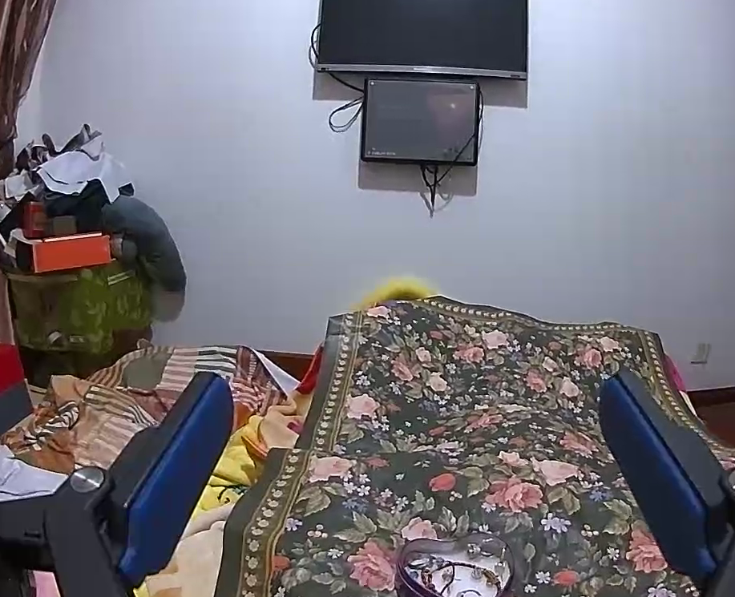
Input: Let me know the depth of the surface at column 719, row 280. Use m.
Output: Around 1.646 meters.
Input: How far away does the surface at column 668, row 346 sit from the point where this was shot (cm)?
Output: Roughly 173.8 centimeters.
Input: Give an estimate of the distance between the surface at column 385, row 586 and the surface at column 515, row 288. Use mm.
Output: I'd say 1494 millimeters.
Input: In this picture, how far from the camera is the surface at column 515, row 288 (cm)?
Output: That's 174.6 centimeters.
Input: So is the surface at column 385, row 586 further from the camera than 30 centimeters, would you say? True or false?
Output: True.
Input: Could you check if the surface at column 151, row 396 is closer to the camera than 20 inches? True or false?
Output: False.
